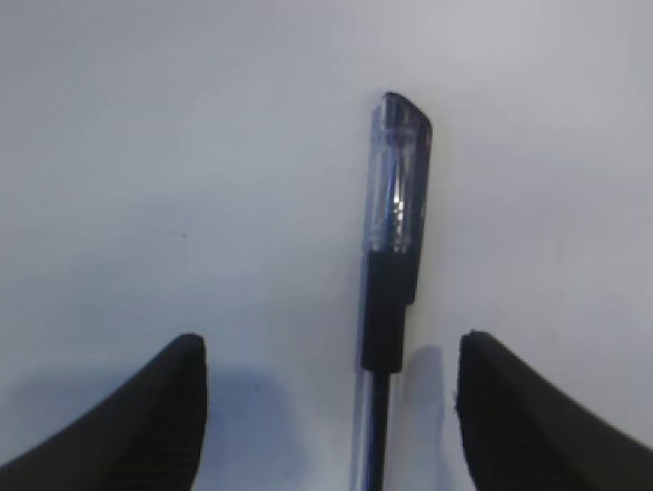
What's the as-the-crow-flies distance from pixel (478, 364) to pixel (219, 161) (millimeters)? 78
What depth does the camera see pixel (121, 345) at (millimeters)? 141
What's the camera depth reading for the pen at (387, 313) (millimeters)? 135
What's the depth of pixel (115, 212) in this frame (millimeters)? 138
Find the distance between pixel (219, 161) and the camera. (in millimeters) 137
What's the range from the camera to pixel (636, 313) (millimeters)? 140
